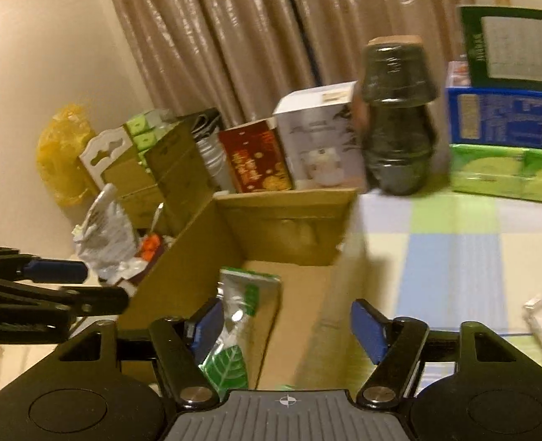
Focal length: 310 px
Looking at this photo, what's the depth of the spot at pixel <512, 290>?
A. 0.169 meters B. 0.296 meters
B
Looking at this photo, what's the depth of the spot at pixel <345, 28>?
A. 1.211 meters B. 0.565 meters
A
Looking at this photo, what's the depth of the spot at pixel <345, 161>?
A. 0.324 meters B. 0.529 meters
B
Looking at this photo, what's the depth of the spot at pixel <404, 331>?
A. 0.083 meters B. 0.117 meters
A
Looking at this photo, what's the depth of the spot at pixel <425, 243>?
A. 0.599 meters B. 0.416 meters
B
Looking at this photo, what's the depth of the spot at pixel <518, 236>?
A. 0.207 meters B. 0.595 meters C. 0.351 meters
C
